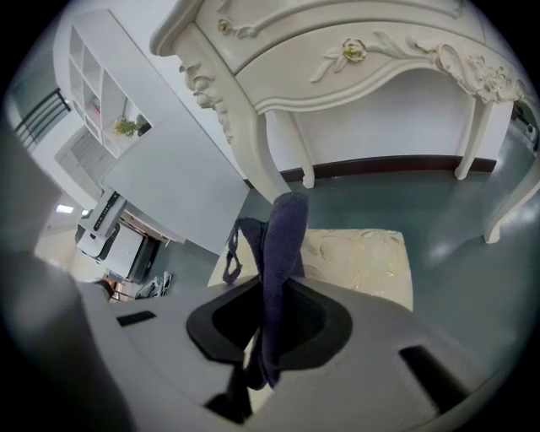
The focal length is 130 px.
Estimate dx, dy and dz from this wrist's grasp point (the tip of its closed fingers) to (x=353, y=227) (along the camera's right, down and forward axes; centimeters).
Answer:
(37.7, 2.0, 41.2)

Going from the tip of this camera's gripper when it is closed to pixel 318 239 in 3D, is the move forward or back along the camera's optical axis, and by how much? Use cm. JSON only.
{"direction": "forward", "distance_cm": 2.5}

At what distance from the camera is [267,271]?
8.8cm

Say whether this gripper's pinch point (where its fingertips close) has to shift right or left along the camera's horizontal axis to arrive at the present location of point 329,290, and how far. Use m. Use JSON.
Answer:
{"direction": "right", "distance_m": 0.045}

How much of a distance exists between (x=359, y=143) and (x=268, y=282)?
2.416 ft

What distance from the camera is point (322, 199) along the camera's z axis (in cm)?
67.3

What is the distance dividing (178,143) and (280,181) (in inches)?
25.55

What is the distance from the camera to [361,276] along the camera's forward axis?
0.092 m

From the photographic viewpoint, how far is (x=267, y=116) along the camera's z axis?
540 millimetres

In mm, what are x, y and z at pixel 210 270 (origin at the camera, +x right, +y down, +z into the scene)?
(-415, 401, 767)

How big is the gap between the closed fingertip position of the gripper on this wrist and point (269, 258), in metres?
0.024

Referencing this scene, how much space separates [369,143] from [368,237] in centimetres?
66.1

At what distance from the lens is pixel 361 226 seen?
0.500 m

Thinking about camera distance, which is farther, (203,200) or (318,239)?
(203,200)

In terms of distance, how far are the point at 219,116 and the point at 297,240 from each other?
0.813 ft

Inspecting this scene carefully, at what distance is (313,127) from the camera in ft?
1.759

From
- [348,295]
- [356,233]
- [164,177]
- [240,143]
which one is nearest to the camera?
[348,295]

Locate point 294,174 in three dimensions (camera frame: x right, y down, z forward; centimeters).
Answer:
(15.0, -24.1, 79.6)

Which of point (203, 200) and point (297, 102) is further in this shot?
point (203, 200)

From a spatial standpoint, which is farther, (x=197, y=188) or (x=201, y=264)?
(x=201, y=264)

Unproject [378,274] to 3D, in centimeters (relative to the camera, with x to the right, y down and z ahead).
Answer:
(9.4, 5.6, 8.5)

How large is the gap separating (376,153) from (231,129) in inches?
28.14

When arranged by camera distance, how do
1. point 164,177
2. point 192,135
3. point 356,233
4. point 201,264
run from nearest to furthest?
point 356,233 < point 164,177 < point 192,135 < point 201,264

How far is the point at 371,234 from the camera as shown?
110 mm

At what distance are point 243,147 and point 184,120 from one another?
696mm

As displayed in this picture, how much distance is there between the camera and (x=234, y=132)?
208 mm

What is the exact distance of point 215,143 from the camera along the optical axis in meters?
0.753
